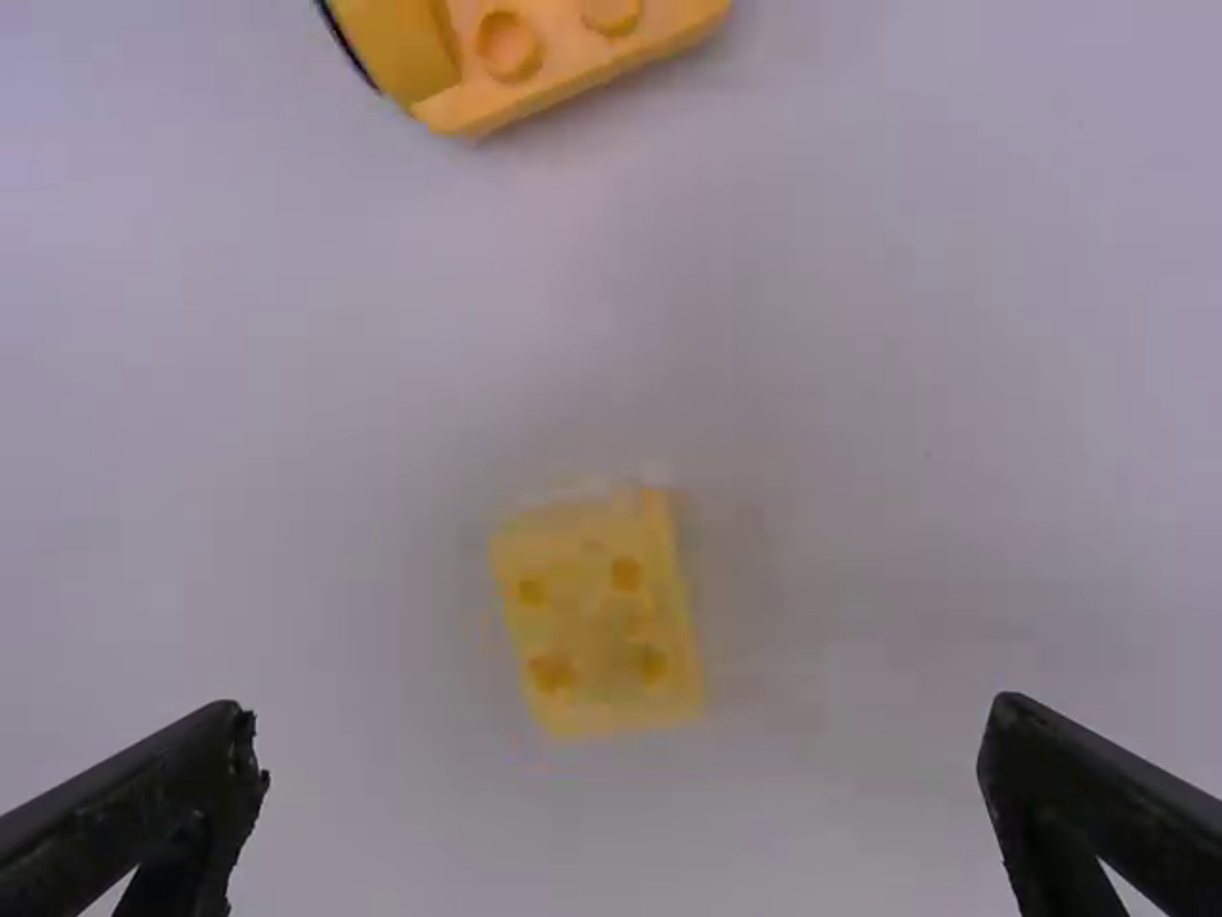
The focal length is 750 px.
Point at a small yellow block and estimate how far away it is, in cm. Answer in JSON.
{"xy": [594, 612], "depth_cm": 13.0}
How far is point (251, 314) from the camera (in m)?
0.143
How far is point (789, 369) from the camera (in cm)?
13.6
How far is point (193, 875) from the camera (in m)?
0.083
